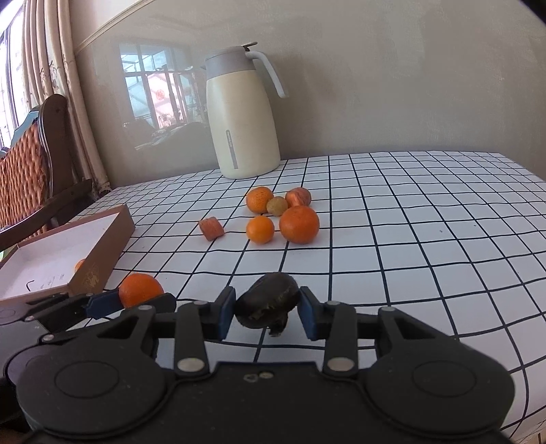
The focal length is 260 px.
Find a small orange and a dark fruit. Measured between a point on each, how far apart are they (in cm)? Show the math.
Small orange: at (260, 229), depth ≈ 26.9 cm
Dark fruit: at (273, 295), depth ≈ 12.4 cm
Gap in the image plane ≈ 3.6 cm
Depth gap = 26.9 − 12.4 = 14.5 cm
Distance = √(gap in the image plane² + depth gap²) = √(3.6² + 14.5²) = 14.9 cm
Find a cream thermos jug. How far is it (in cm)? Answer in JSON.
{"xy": [241, 122], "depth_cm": 44.2}
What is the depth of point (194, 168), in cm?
66.1
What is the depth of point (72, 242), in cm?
37.3
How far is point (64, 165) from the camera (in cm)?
60.1
